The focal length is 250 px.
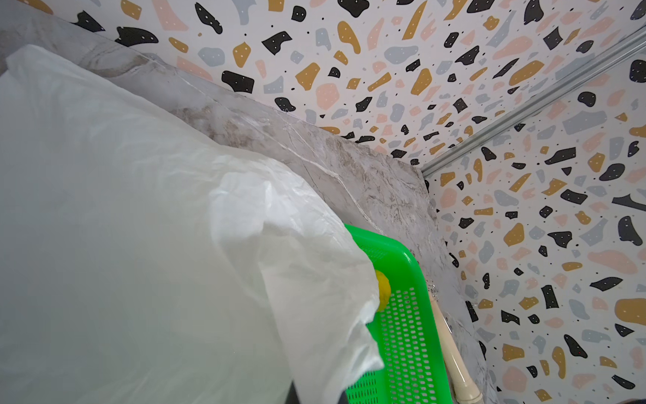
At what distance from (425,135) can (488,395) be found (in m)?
0.642

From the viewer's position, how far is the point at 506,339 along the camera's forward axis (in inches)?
26.32

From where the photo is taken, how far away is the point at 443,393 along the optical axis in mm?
327

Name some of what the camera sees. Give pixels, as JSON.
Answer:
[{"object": "lemon", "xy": [382, 290]}]

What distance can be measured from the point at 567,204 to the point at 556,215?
0.031 m

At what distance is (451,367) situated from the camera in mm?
490

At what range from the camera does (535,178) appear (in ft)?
2.219

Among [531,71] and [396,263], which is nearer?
[396,263]

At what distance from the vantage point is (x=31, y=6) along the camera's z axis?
0.303m

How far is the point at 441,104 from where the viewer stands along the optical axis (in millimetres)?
635

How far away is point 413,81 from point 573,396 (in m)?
0.780

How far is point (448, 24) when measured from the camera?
0.462 meters

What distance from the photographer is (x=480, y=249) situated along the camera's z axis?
745 millimetres

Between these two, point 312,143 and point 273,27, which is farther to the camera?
point 312,143

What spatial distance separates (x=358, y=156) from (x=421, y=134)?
0.720 ft

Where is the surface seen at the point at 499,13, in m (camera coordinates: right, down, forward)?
(0.309, -0.305, 0.463)

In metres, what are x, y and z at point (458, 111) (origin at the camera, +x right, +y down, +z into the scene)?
(0.351, -0.215, 0.669)

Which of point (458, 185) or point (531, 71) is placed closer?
point (531, 71)
